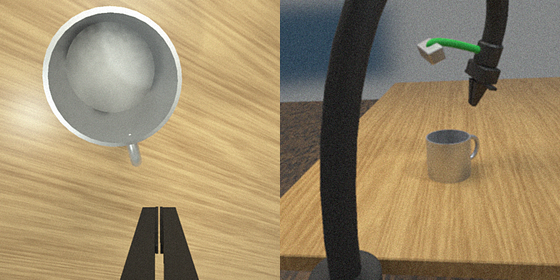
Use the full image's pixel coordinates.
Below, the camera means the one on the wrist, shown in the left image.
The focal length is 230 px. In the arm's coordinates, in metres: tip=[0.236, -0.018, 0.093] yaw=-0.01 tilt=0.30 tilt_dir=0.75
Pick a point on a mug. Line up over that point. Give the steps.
Mug: at (112, 77)
Going straight down, the gripper lands at: (141, 157)
Gap right in the picture ≈ -0.016 m
Gap up in the picture ≈ 0.057 m
Picture right, in the arm's axes = (cos(yaw), sin(yaw)) = (cos(-0.01), sin(-0.01)) = (1.000, -0.010)
Picture up, in the arm's axes = (-sin(yaw), cos(yaw)) = (0.010, 1.000)
Move = gap right × picture right + gap up × picture up = -0.016 × (1.000, -0.010) + 0.057 × (0.010, 1.000) = (-0.015, 0.057) m
Goal = tip + move = (0.236, -0.018) + (-0.015, 0.057) = (0.221, 0.039) m
Distance to move = √((-0.015)² + 0.057²) = 0.059 m
Already lined up (within 0.02 m)? 0.059 ≥ 0.02, so no
